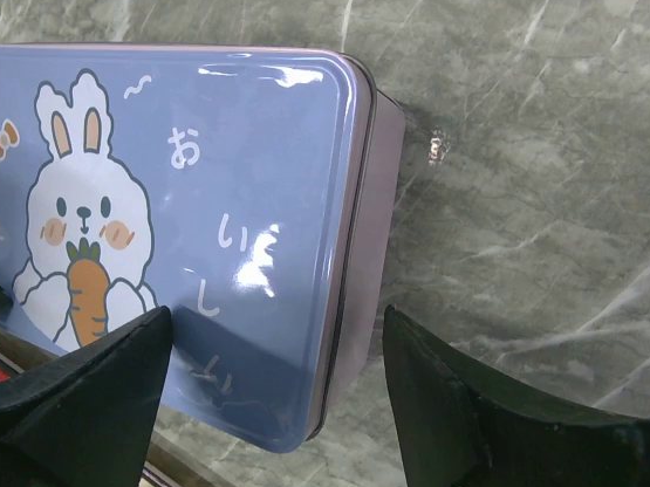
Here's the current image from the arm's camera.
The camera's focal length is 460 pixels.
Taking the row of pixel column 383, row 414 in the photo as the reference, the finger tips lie above it.
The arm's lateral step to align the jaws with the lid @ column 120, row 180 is 2 inches left.
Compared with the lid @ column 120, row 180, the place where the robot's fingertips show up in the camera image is lower.
